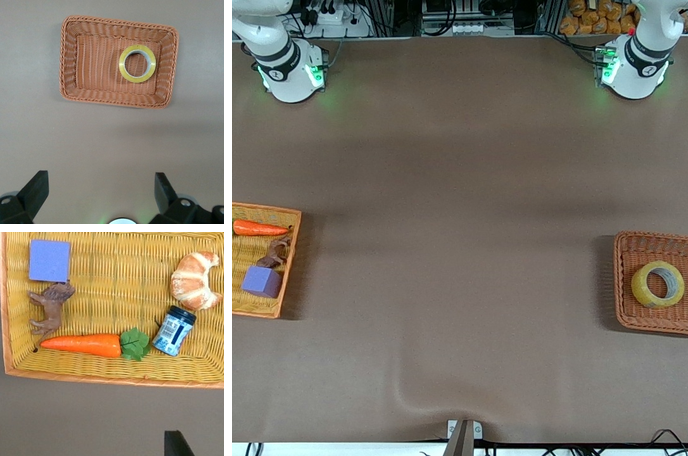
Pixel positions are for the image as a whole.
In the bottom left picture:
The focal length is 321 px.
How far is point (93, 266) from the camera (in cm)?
55.6
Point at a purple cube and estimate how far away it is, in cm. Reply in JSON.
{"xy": [50, 259], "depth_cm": 49.3}
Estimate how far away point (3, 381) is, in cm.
59.8
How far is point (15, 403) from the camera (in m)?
0.605
